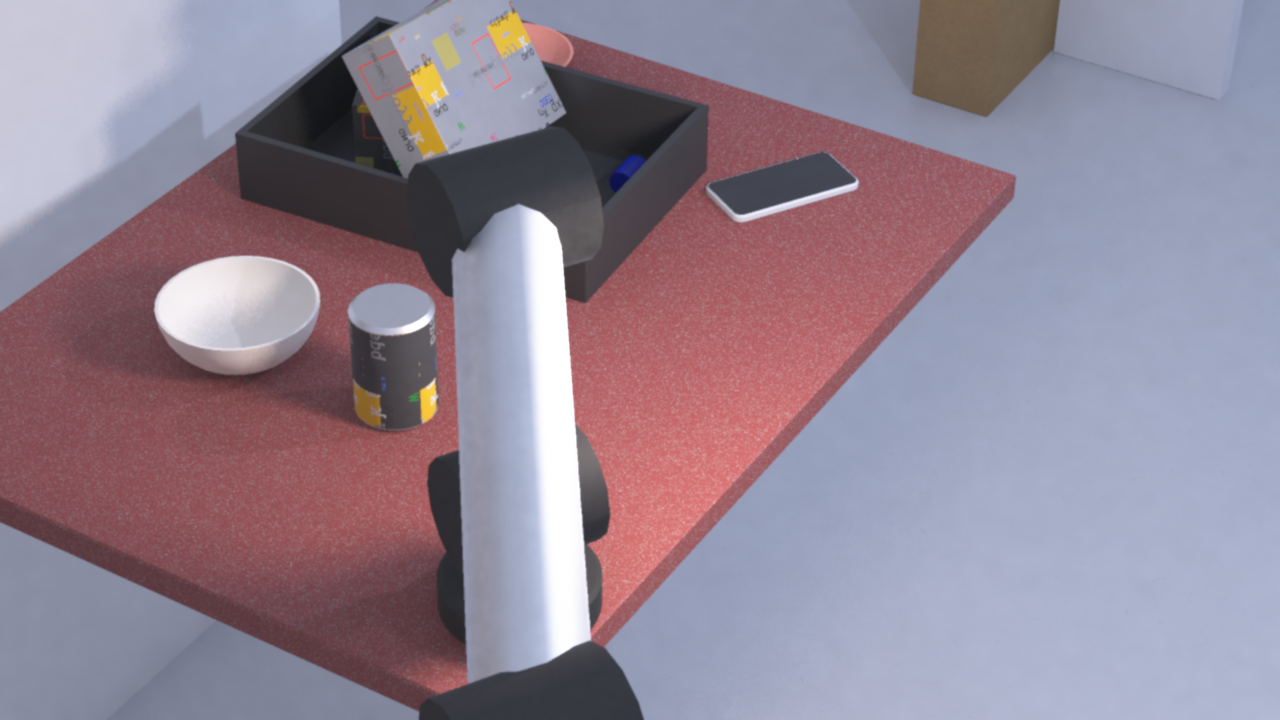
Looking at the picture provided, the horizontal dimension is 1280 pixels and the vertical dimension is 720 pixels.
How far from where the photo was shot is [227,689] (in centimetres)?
312.7

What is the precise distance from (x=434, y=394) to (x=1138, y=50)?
89.79 inches

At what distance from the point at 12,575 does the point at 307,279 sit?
663 mm

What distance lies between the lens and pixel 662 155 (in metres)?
2.514

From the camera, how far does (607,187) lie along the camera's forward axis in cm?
259.9

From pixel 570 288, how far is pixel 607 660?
0.894 meters

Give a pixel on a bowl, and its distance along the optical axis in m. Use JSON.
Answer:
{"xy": [238, 313], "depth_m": 2.408}

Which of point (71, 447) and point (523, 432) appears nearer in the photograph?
point (523, 432)

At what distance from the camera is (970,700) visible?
312.8cm

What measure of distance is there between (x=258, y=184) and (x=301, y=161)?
0.219 ft

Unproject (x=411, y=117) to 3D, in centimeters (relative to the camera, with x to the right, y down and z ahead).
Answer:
(-21.4, -22.7, 247.4)

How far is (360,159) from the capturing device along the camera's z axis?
8.542 feet

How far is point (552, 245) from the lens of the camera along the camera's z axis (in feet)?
6.067

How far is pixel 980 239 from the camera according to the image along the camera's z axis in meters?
3.917

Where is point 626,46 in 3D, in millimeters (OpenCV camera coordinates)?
(-22, -518, 4365)

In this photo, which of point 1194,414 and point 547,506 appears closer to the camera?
point 547,506

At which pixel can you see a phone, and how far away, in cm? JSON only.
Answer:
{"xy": [781, 186], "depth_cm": 259.5}

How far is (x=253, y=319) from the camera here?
2.407 meters

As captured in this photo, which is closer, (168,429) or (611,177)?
(168,429)
